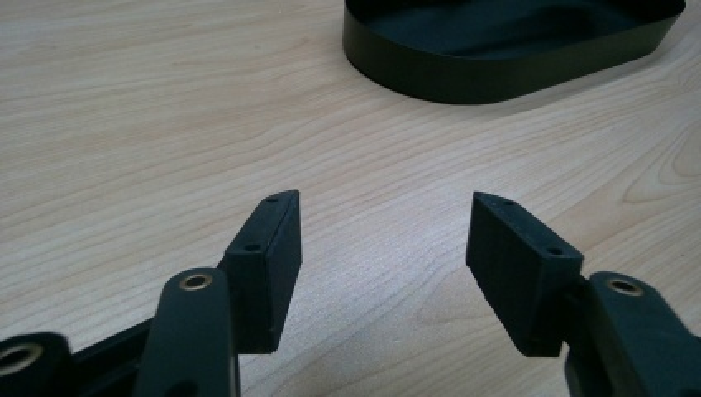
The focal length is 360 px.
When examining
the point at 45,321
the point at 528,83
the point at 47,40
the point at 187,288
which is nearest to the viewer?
the point at 187,288

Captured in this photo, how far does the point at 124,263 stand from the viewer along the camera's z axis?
143mm

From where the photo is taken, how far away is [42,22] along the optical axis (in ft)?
0.90

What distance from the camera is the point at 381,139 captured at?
20.1 centimetres

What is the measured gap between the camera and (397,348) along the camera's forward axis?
4.98 inches

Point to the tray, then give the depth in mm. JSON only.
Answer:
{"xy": [496, 66], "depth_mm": 211}

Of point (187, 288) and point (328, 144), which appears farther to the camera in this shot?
point (328, 144)

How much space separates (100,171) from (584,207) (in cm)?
23.9

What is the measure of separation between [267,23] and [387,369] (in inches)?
10.81

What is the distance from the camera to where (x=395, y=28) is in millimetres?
290

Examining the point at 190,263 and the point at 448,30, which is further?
the point at 448,30

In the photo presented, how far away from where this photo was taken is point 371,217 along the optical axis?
0.17 meters

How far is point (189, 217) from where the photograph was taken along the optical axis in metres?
0.16

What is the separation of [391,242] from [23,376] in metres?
0.12

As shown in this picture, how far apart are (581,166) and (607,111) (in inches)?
2.64

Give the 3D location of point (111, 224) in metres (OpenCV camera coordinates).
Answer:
(-0.104, 0.011, 0.155)

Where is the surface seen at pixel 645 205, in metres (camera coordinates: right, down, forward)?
(0.147, 0.003, 0.177)

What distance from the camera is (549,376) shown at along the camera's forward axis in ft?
0.40
